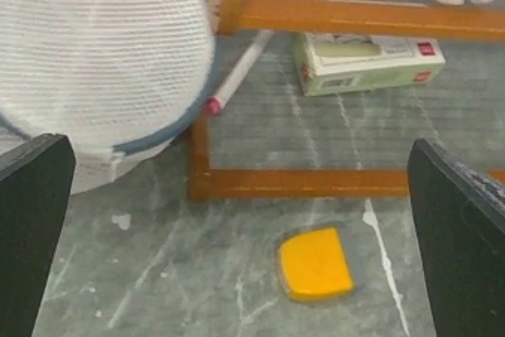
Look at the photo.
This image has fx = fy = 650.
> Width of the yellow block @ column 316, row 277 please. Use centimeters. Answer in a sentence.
From the image, the width of the yellow block @ column 316, row 277 is estimated at 4.5 centimeters.
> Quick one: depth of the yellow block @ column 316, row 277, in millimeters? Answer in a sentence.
The yellow block @ column 316, row 277 has a depth from the camera of 420 millimeters.
